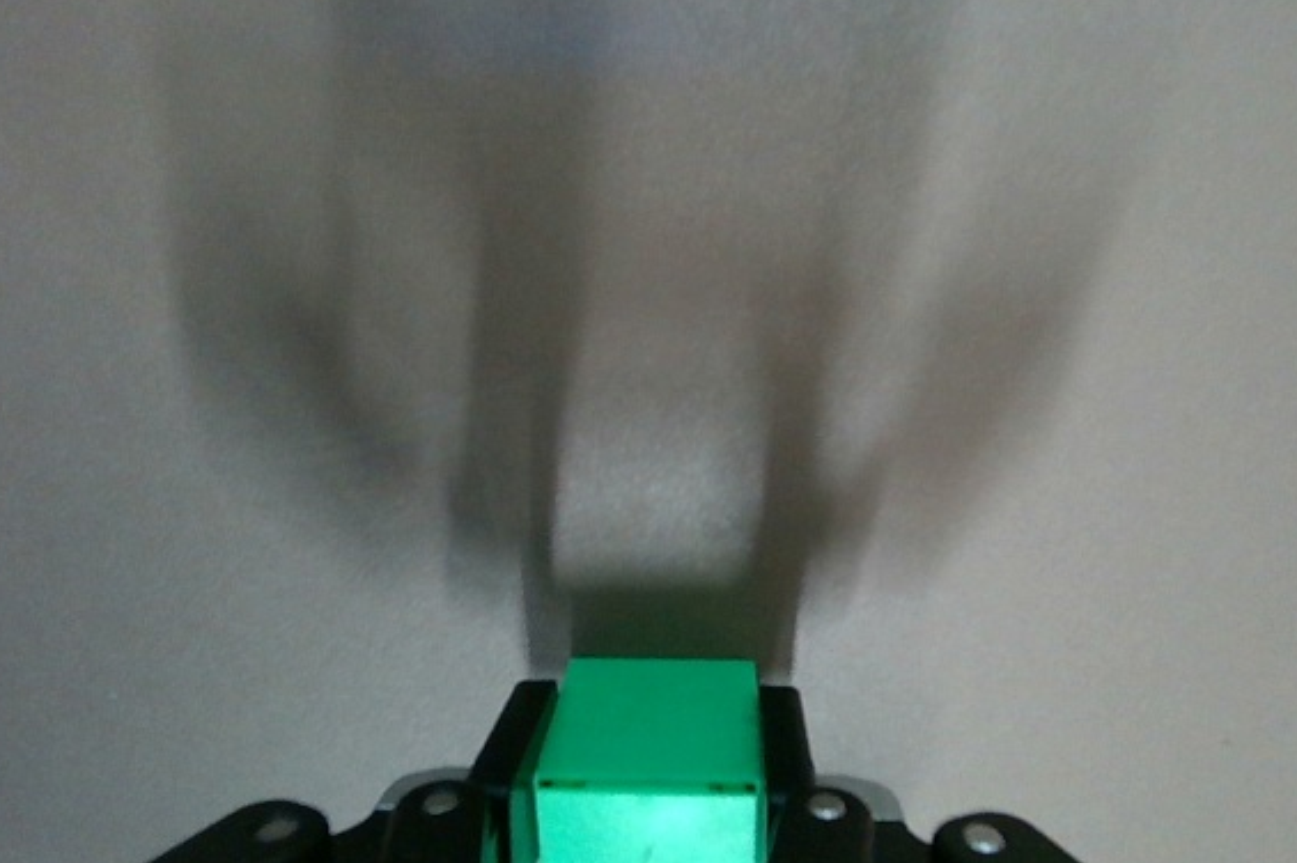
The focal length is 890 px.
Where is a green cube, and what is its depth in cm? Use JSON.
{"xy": [646, 836], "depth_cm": 12.3}
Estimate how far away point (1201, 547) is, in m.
0.157
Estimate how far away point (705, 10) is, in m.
0.123
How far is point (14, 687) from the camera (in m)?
0.174
